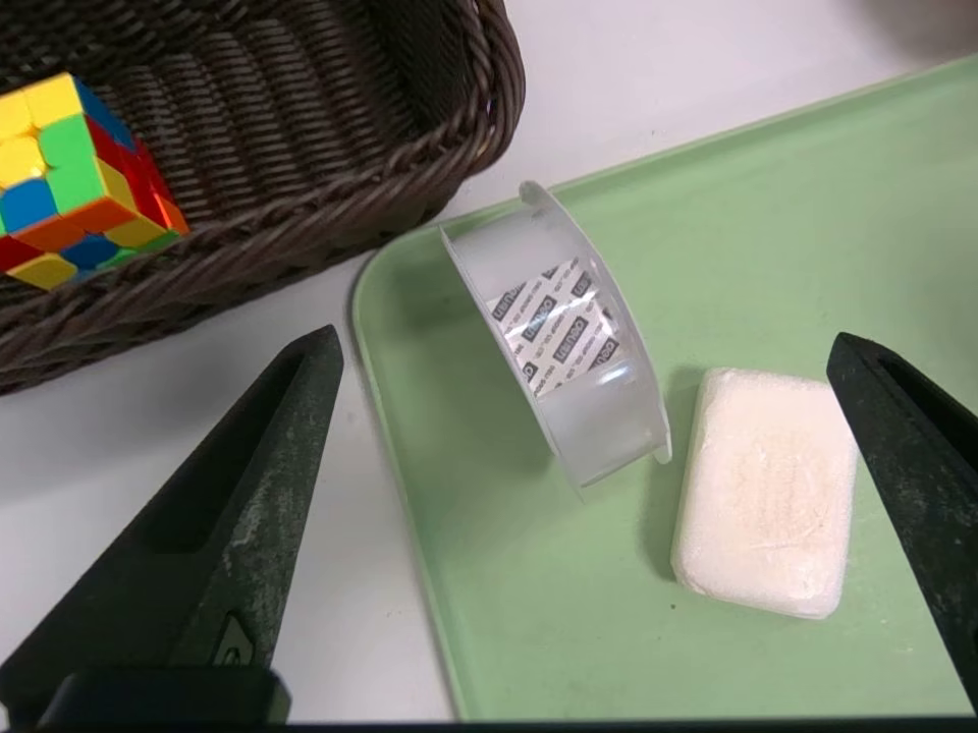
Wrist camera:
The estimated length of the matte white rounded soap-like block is 0.085 m.
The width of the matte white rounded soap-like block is 0.060 m.
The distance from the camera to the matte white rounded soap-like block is 0.236 m.
